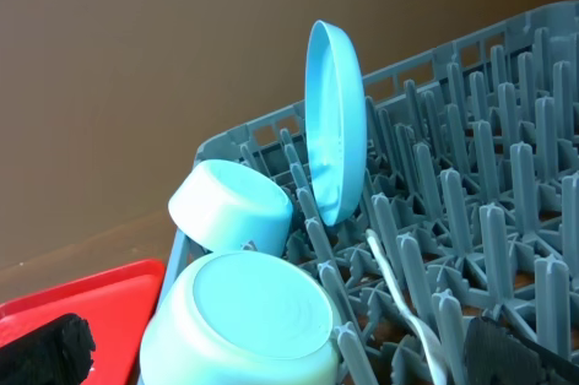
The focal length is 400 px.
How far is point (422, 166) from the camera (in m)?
0.34
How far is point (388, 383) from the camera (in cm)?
26.2
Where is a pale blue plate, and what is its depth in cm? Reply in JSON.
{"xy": [324, 77], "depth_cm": 41.6}
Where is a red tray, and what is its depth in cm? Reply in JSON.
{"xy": [112, 298], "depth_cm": 47.5}
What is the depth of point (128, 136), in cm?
59.6
